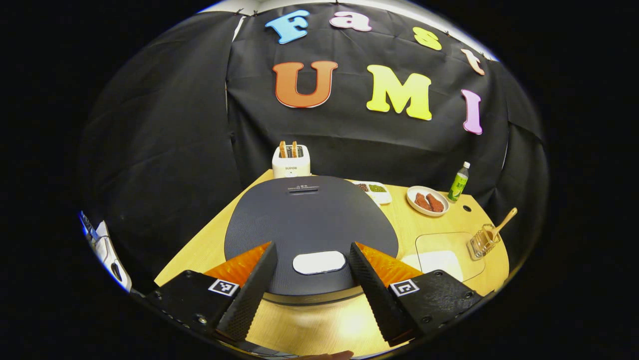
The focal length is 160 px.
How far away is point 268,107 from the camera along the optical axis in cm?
63.0

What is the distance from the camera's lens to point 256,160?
0.775 meters

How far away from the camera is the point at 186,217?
57.6 centimetres

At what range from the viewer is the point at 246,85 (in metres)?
0.563

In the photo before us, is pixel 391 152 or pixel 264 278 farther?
pixel 391 152

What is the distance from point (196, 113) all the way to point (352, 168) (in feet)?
2.600

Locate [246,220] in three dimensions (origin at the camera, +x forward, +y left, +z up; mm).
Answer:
(183, 92, -54)

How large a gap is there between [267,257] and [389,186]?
63.7cm

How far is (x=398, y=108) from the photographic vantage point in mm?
561

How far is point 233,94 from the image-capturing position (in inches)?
22.74

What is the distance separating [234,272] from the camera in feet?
0.286

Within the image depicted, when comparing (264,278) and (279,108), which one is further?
(279,108)

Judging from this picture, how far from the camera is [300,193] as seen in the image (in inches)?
9.59

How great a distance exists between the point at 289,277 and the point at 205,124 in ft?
2.516

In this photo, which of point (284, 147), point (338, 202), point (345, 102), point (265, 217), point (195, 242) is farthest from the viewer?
point (345, 102)

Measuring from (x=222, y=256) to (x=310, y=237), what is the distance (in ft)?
0.947

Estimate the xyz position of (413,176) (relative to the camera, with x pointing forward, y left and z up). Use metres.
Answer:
(0.704, -0.483, 0.040)

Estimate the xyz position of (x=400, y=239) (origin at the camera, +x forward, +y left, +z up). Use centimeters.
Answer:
(37.3, -22.7, -17.5)

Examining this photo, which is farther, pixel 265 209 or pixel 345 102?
pixel 345 102

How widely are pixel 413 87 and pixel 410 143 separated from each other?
305mm

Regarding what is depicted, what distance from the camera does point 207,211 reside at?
2.255 feet

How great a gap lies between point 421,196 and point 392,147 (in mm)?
282

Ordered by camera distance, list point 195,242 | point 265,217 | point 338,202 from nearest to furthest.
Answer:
1. point 265,217
2. point 338,202
3. point 195,242
